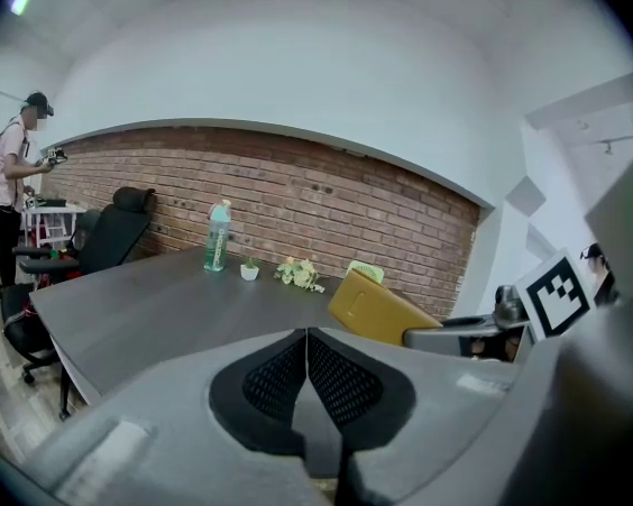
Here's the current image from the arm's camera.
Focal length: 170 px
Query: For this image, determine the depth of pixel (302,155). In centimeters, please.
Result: 82.0 centimeters
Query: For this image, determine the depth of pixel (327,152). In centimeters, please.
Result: 82.4 centimeters
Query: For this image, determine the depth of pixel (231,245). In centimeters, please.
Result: 87.4 centimeters
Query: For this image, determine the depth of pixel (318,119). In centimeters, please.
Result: 66.5 centimeters
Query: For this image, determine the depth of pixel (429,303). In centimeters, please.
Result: 100.9 centimeters
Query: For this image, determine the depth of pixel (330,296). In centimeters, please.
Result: 65.8 centimeters
